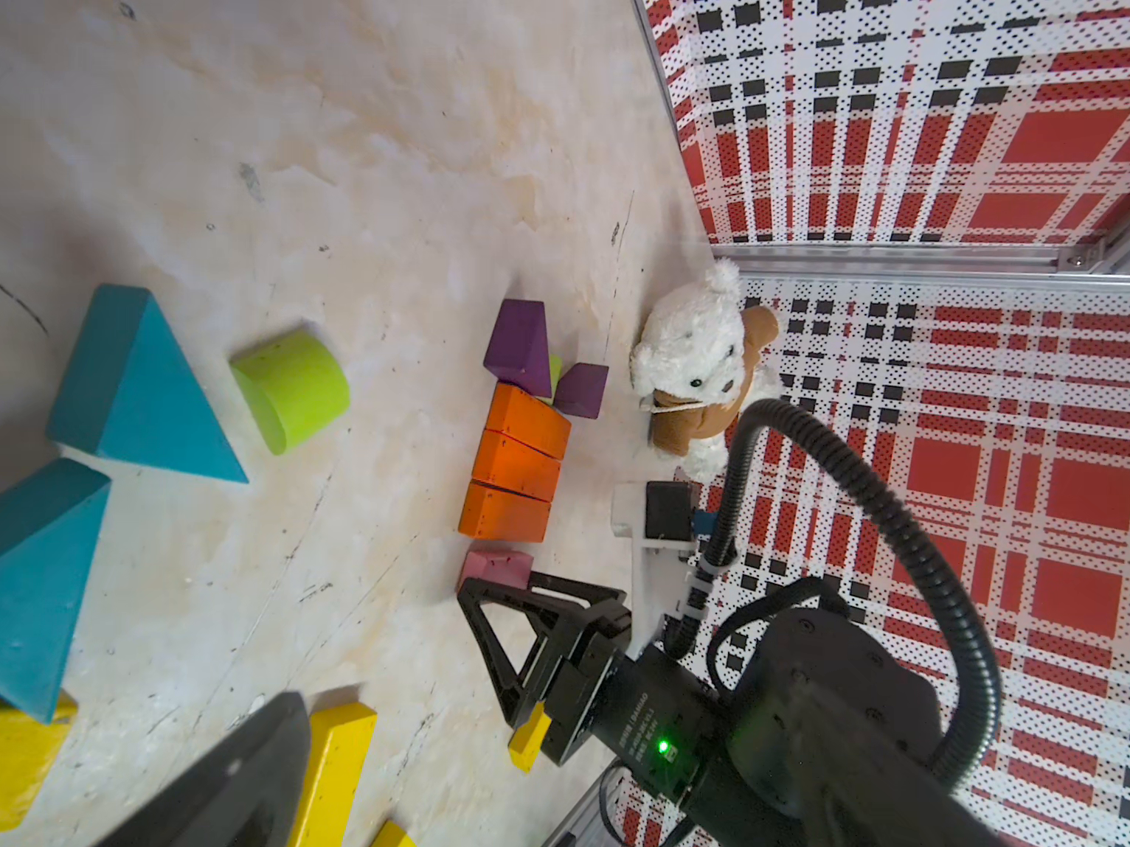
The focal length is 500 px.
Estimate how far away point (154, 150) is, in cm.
14.4
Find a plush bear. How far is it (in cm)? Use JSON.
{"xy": [695, 354], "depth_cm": 49.0}
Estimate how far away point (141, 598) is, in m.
0.161
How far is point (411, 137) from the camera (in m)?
0.225
